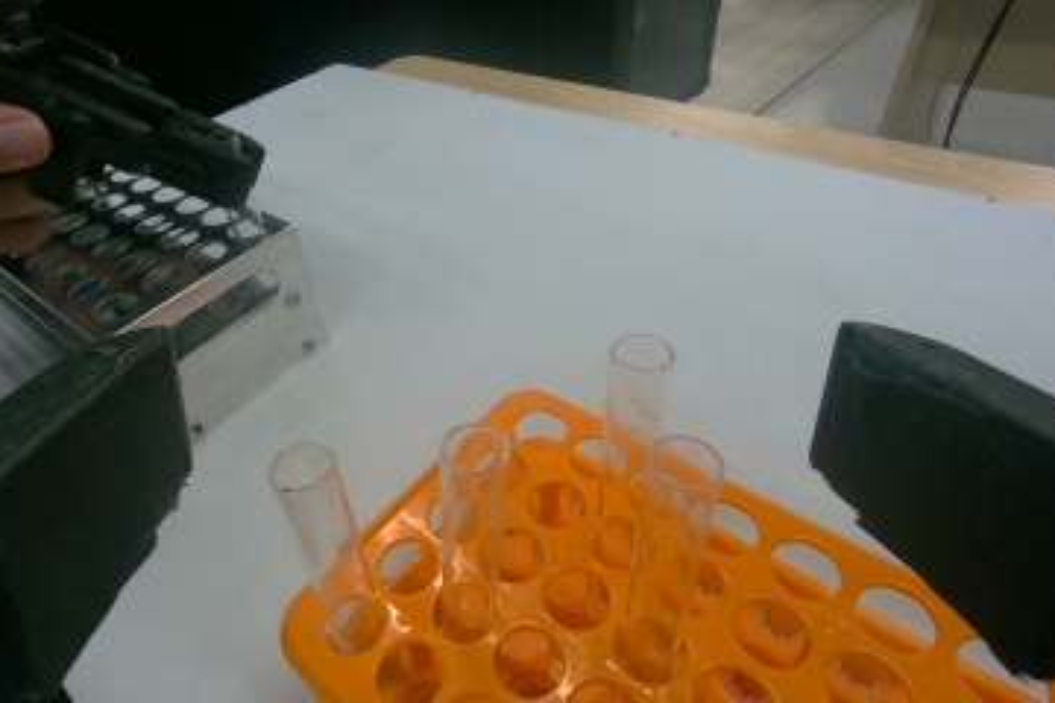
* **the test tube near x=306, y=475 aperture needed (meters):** 0.012
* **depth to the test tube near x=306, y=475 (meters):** 0.143
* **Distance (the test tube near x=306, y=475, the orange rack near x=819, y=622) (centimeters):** 13.6
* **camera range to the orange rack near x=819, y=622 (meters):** 0.164
